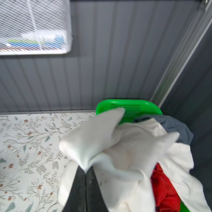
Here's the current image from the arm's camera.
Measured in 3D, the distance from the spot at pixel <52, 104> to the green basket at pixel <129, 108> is 38.2 cm.
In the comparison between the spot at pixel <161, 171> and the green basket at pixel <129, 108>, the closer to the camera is the spot at pixel <161, 171>.
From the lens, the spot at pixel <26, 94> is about 51.2 cm away.
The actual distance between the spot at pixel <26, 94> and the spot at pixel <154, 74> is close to 58.5 cm.
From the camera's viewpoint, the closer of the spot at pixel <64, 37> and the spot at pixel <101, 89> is the spot at pixel <64, 37>.
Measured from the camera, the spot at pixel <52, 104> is 57.9 cm away.
